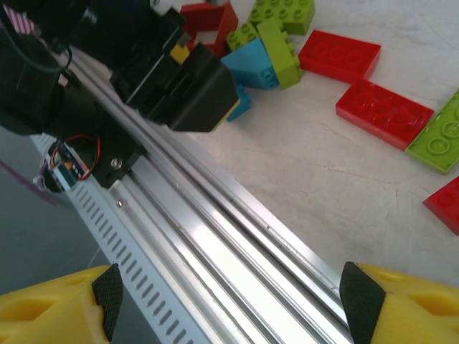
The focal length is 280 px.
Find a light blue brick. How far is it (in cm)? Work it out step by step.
Position in the image: (249, 64)
Edges: (240, 48), (263, 89)
Apparent size = √((263 - 240)² + (89 - 48)²) = 47 px
Actual size ≈ 4.6 cm
Depth = focal length × actual size / apparent size = 280 × 4.6 / 47 = 27.4 cm
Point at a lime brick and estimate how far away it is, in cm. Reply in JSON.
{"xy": [435, 146], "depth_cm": 21.1}
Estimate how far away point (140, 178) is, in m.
0.330
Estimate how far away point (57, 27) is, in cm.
15.5
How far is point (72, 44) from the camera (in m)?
0.167
